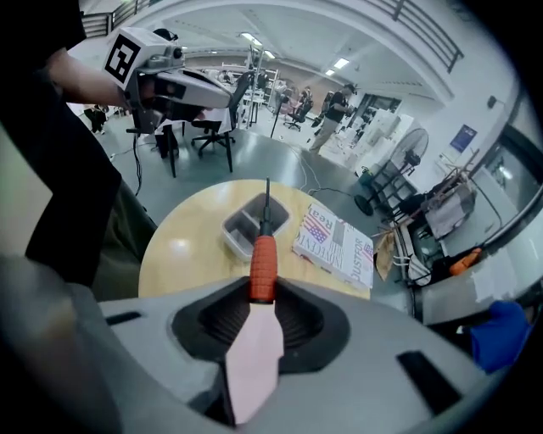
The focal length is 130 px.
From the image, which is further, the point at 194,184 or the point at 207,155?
the point at 207,155

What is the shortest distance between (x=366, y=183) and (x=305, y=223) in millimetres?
2916

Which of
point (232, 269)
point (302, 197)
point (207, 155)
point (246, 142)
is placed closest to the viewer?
point (232, 269)

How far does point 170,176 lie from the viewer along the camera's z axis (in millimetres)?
1254

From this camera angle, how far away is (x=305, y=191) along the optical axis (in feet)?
5.345

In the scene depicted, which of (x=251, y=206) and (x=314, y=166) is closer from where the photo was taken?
(x=251, y=206)

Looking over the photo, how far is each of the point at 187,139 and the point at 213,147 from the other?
0.546m

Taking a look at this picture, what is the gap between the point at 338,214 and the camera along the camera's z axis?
1.554 meters

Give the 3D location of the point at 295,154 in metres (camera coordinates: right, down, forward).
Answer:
(0.582, -1.163, 2.231)

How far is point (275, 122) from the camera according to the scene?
94.83 inches

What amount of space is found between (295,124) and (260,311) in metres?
5.243

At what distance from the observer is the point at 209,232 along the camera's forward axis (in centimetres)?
29.1

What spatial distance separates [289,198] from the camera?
424mm

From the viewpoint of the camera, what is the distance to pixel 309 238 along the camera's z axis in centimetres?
30.2

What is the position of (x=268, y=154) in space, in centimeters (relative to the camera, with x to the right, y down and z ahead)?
(6.1, -101.2, 197.1)

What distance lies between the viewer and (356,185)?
7.309 feet

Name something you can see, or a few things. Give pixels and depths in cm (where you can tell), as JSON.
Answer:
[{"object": "screwdriver", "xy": [262, 264]}, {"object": "container", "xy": [232, 226], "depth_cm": 27.9}]

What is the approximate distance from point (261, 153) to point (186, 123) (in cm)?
186.1
